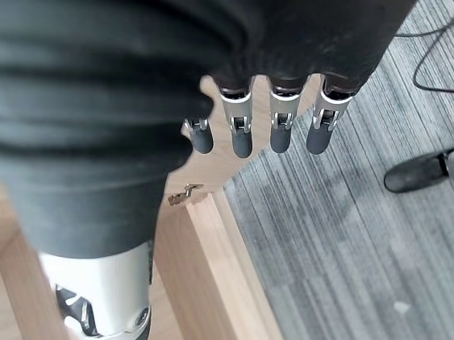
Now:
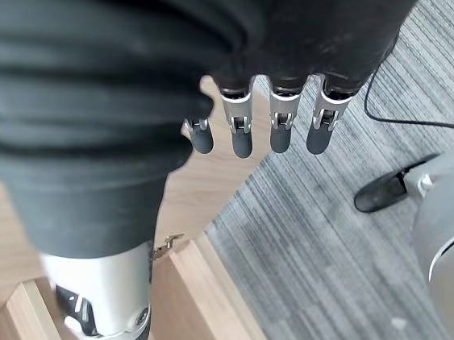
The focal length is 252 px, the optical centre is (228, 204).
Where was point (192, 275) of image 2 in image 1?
[205, 228]
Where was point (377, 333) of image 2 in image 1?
[377, 313]
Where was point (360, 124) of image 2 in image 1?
[410, 94]
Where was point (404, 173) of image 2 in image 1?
[447, 154]
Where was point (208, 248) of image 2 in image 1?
[224, 205]
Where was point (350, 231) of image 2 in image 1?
[372, 209]
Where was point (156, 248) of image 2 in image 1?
[175, 195]
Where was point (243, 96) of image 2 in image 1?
on the gripper
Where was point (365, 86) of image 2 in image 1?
[425, 53]
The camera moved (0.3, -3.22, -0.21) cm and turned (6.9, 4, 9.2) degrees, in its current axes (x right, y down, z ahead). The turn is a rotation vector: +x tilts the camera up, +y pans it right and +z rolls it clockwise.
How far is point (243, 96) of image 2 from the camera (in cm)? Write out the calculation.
Same point in image 1: it moves with the camera, so can't triangulate
Depth by eye ≈ 11.5 cm
